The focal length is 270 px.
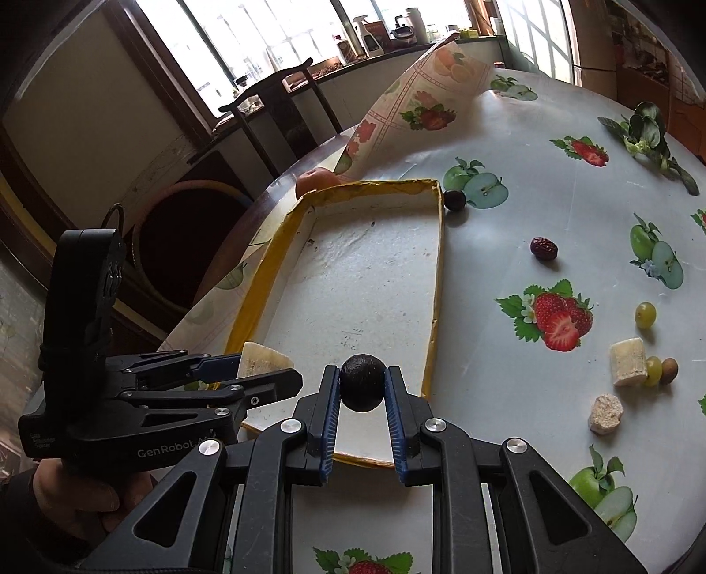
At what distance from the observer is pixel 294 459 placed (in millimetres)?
70

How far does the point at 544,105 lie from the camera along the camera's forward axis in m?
0.278

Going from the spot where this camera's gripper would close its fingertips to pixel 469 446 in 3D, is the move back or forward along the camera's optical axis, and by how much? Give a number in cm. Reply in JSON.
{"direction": "back", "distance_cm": 5.9}

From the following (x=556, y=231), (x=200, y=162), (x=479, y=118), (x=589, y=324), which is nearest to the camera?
(x=589, y=324)

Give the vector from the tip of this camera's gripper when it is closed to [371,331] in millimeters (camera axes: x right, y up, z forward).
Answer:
(10, 12, 121)

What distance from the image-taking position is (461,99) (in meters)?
0.350

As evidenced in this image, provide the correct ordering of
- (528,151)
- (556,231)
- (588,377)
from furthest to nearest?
(528,151), (556,231), (588,377)

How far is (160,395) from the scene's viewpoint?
103mm

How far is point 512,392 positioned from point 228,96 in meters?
1.519

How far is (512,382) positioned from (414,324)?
99mm

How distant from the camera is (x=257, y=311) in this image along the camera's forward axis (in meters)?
0.284

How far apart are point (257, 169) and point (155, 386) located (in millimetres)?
1252

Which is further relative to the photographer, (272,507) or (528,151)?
(528,151)

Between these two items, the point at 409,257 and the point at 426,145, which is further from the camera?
the point at 426,145

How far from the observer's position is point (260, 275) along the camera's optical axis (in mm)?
290

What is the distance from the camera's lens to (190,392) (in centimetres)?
11.4

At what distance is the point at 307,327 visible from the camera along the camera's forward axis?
0.917 feet

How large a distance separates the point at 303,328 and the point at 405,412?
0.676 ft

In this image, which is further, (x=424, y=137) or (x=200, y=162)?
(x=200, y=162)

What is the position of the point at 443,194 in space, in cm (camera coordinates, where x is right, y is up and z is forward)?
(9.7, 12.8, 28.7)

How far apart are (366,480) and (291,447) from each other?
141mm

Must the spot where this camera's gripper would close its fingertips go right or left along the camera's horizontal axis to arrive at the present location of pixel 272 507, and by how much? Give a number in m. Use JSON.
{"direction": "left", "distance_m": 0.021}

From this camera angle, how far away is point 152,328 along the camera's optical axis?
45.78 inches

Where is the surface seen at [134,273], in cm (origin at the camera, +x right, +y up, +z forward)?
(-127.7, 17.7, 114.2)

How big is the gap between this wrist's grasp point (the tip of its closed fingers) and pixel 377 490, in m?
0.112

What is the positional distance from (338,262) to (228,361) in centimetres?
17.9

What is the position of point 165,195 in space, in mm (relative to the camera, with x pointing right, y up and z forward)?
(-949, 532, 1001)
